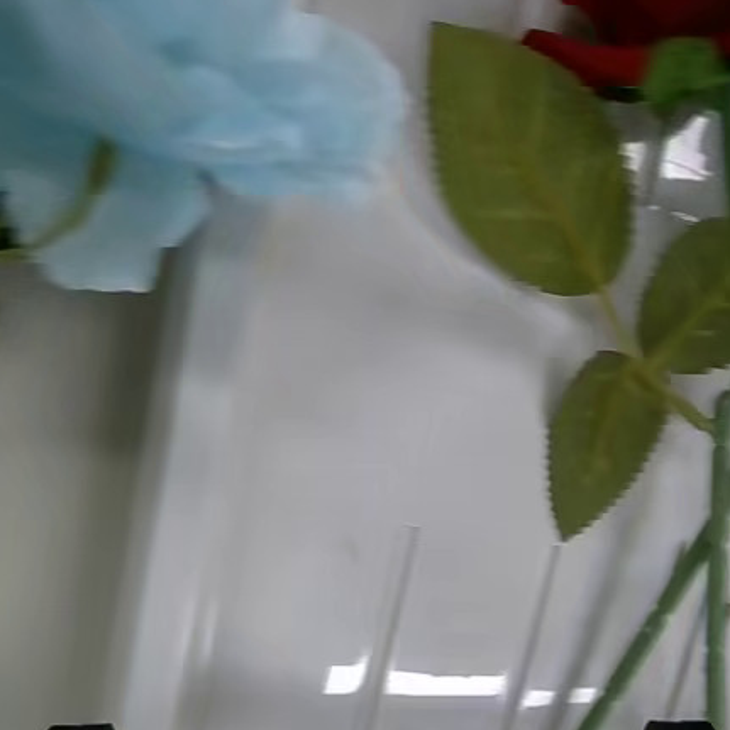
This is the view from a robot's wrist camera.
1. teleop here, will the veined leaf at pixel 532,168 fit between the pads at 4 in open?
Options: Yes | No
Yes
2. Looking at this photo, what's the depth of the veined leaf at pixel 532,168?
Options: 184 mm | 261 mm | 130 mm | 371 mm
184 mm
